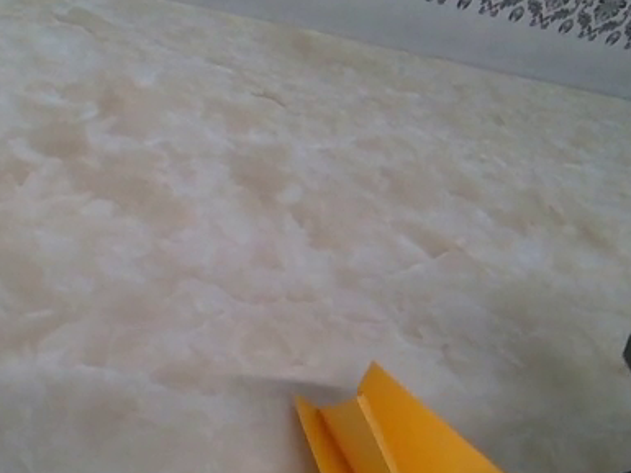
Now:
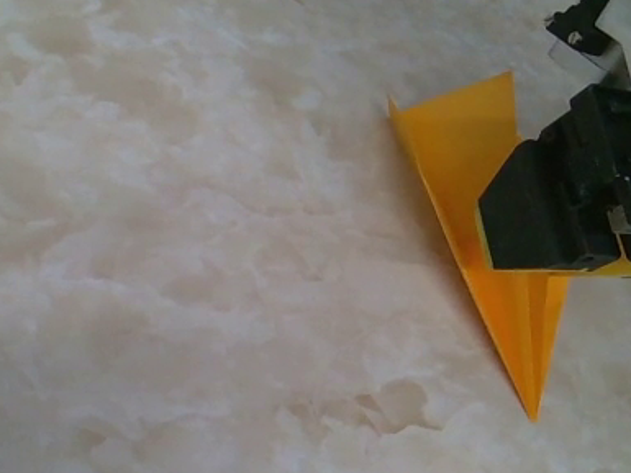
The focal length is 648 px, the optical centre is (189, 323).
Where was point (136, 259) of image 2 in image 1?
[128, 347]
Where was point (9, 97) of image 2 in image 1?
[11, 197]
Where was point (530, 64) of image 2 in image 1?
[500, 156]
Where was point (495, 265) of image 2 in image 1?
moved
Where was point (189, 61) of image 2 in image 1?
[179, 161]
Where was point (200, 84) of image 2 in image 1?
[189, 181]
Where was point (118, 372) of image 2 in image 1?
[109, 455]
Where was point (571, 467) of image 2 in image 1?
out of view
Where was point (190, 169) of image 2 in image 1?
[180, 261]
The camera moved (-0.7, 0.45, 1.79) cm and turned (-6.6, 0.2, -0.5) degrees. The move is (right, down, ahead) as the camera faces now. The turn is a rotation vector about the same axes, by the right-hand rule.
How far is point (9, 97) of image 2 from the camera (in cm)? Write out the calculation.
In image 1: (11, 197)
Lens distortion: small
Without the rotation = (11, 197) rotated by (6.6, -0.2, 0.5) degrees = (5, 116)
Parallax in y = 116 - 97 = 19 px
Pixels from centre = 116 - 323 = -207 px
Depth = (focal length * move down - pixels from centre * move ahead) / parallax = (648 * 0.45 - (-207) * 1.79) / 19 = (291.6 - (-370.53)) / 19 = 662.13 / 19 = 34.8 cm
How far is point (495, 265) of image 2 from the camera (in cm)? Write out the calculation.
In image 1: it moved, so can't triangulate
Depth by eye ~ 30.3 cm
